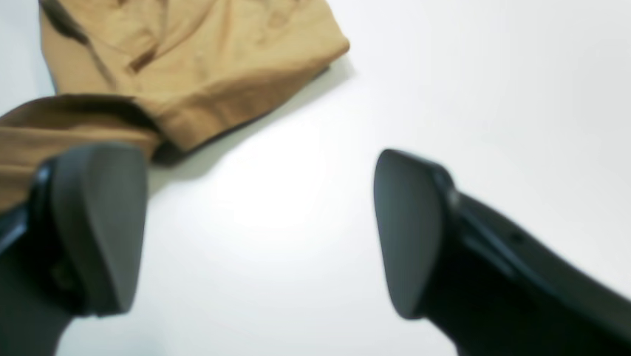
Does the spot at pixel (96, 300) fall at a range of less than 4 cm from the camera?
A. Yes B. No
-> B
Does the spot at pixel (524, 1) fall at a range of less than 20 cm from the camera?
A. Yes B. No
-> B
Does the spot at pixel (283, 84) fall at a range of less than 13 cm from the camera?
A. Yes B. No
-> B
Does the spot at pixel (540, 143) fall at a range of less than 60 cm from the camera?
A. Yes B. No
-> A
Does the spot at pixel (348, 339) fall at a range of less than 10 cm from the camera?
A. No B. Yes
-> A
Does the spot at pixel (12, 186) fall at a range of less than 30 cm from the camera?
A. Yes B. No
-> A
